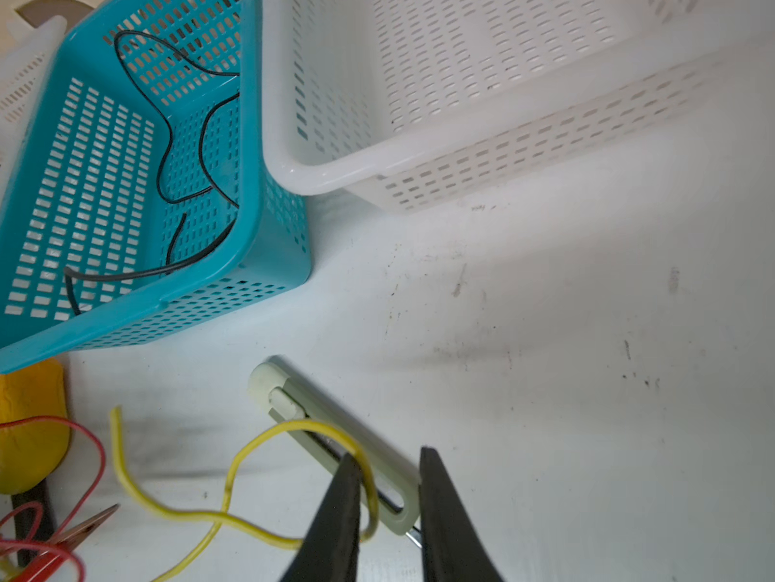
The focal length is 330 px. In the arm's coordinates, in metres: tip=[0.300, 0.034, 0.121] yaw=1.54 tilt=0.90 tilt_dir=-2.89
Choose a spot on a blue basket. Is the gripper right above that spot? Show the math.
Blue basket: at (85, 215)
Spot straight below the gripper: (450, 445)
Offset right in the image ~ -0.324 m
Offset up in the image ~ 0.188 m
Image right, in the arm's axes = (cos(yaw), sin(yaw)) = (cos(1.54), sin(1.54)) = (0.031, 1.000)
Image up, in the arm's axes = (-sin(yaw), cos(yaw)) = (-1.000, 0.031)
Move = offset right * image right + offset up * image up = -0.324 * (0.031, 1.000) + 0.188 * (-1.000, 0.031) = (-0.198, -0.318) m
Goal = tip + move = (0.300, 0.034) + (-0.198, -0.318) = (0.102, -0.284) m
Length of the move = sqrt((-0.198)**2 + (-0.318)**2) = 0.375 m
Lined up (within 0.02 m)? 0.375 >= 0.02, so no
